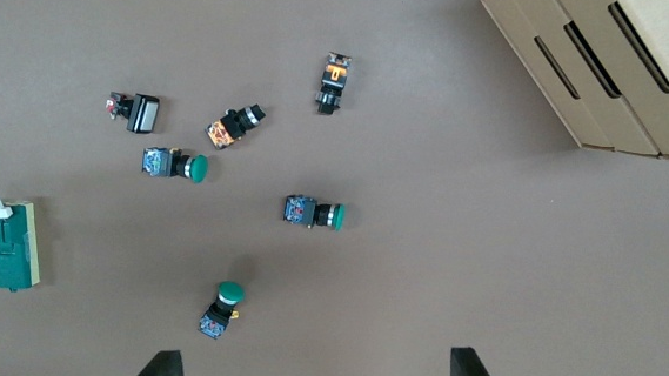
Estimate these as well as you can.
Give me the side offset to the cardboard box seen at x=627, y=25, measured from the fingertips. right 23.5 cm
